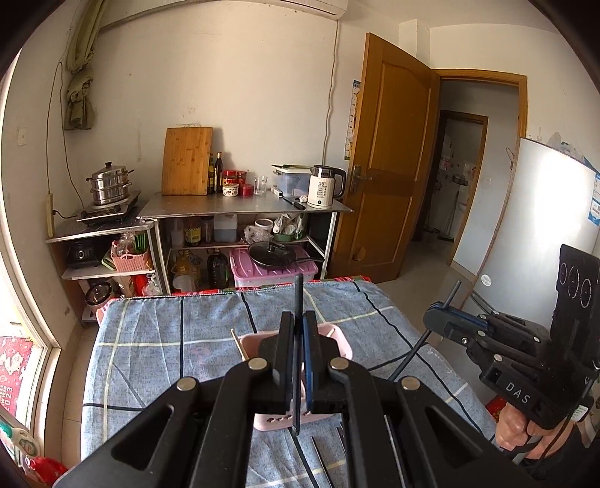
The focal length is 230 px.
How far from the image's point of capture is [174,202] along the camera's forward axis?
44.84 inches

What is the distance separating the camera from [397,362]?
432 millimetres

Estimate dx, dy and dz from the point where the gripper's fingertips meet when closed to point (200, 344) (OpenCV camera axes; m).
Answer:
(-0.195, 0.140, 0.289)

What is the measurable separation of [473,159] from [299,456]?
12.407ft

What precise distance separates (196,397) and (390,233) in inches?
73.83

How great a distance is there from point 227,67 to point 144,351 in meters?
1.565

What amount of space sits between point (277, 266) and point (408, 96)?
1.496m

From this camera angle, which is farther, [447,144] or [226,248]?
[447,144]

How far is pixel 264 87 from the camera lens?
3.949 ft

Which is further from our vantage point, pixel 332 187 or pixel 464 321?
pixel 332 187

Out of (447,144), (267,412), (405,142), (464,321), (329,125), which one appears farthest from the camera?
(447,144)

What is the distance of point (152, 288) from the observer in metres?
1.228

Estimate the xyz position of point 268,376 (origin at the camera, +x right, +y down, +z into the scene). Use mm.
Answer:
(-11, 44, 78)

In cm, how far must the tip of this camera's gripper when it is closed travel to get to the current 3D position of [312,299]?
47.4

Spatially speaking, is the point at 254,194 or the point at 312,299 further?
the point at 254,194

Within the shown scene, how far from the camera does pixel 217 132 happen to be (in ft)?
4.131

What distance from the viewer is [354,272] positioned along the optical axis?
5.914ft

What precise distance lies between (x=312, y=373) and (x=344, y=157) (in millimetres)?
1829

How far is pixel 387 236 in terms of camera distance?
1751 millimetres

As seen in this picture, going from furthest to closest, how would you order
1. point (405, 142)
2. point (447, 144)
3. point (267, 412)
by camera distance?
point (447, 144) → point (405, 142) → point (267, 412)

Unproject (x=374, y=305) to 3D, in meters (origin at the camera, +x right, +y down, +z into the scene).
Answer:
(0.217, 0.129, 0.608)

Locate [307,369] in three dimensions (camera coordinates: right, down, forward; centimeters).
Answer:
(0.4, 4.2, 8.1)

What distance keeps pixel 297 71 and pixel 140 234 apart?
143.3 centimetres

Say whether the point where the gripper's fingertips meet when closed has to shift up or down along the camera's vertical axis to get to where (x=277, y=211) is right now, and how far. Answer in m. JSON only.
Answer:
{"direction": "up", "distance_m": 0.282}

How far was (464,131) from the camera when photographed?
224.0cm

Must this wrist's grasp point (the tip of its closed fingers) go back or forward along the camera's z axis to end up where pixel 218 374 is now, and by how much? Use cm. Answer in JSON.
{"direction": "forward", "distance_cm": 23.6}

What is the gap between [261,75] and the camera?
1.151 meters
